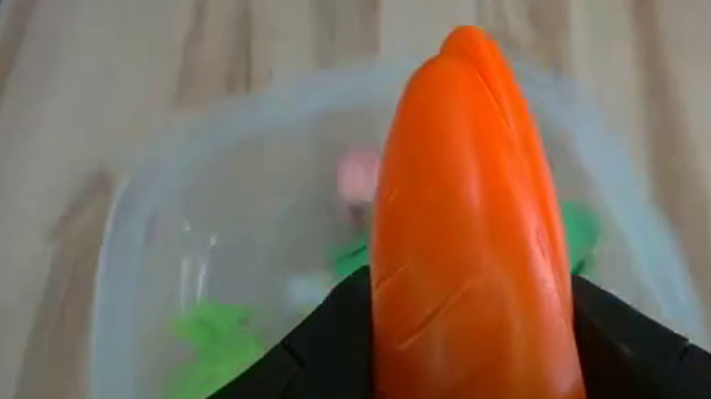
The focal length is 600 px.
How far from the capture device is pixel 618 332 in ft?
0.25

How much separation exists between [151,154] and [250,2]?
0.09 meters

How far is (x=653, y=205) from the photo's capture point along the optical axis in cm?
22.0

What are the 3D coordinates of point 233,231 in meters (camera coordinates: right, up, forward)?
(-0.045, -0.012, 0.230)

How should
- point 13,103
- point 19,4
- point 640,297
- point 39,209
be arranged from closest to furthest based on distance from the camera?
point 640,297 < point 39,209 < point 13,103 < point 19,4

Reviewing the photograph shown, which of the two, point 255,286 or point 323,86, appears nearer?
point 255,286

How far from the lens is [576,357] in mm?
75

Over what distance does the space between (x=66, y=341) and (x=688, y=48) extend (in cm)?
27.6

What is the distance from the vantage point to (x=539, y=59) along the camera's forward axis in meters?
0.25

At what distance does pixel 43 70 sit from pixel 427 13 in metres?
0.18

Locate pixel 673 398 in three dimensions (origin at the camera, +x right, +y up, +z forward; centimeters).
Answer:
(3.4, -2.1, 6.0)

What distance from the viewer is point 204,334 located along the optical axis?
19.0 centimetres

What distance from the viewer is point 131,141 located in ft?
0.86

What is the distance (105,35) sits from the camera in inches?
11.41

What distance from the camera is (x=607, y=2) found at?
26.2 centimetres

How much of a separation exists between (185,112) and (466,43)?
193 millimetres

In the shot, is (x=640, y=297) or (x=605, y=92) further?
(x=605, y=92)
